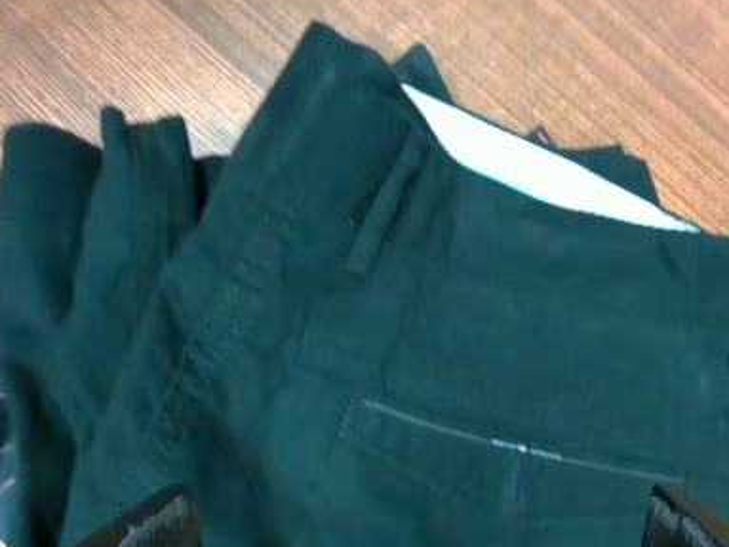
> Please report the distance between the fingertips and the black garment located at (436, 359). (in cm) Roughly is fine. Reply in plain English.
Straight-line range from the fingertips to the black garment located at (436, 359): 18 cm.
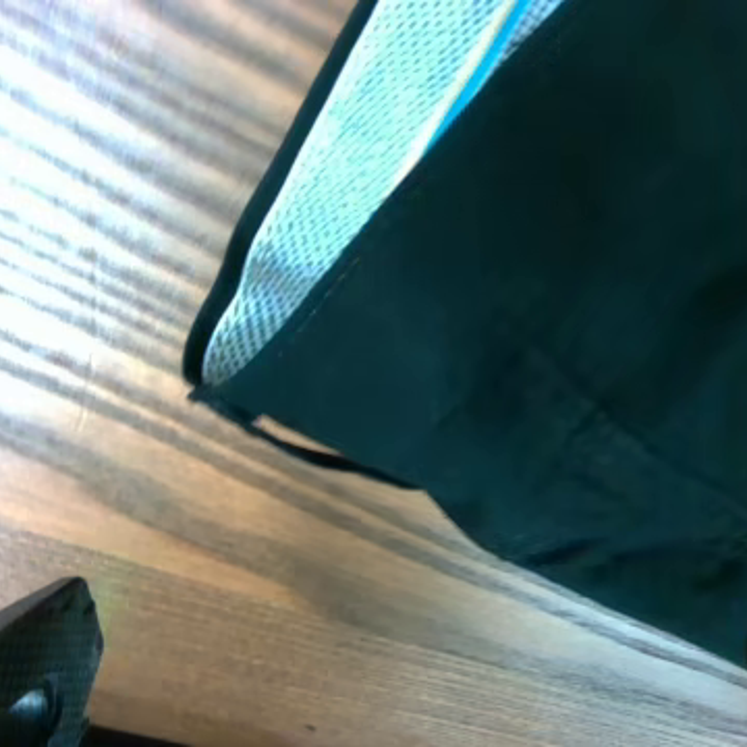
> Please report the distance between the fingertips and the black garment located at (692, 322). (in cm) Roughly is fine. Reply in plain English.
Straight-line range from the fingertips to the black garment: 10 cm.
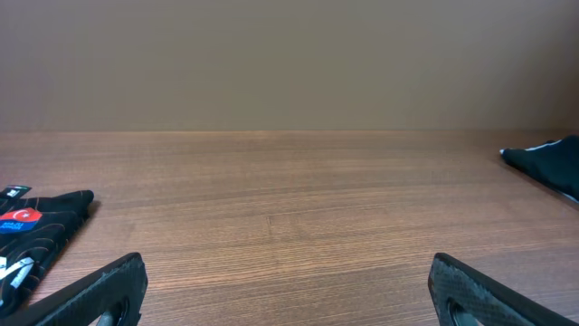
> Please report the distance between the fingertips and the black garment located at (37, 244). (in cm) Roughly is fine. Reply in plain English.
Straight-line range from the fingertips to the black garment located at (37, 244): 32 cm.
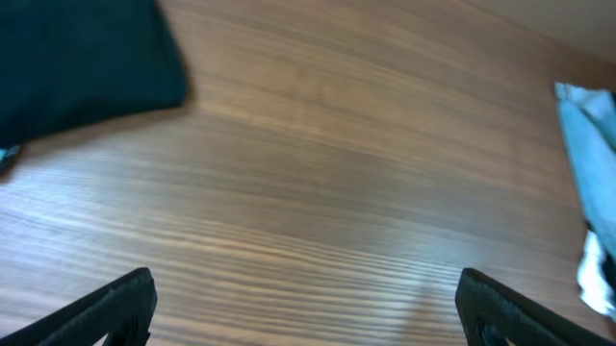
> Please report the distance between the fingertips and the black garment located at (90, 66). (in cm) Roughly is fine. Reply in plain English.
Straight-line range from the fingertips to the black garment located at (90, 66): 30 cm.
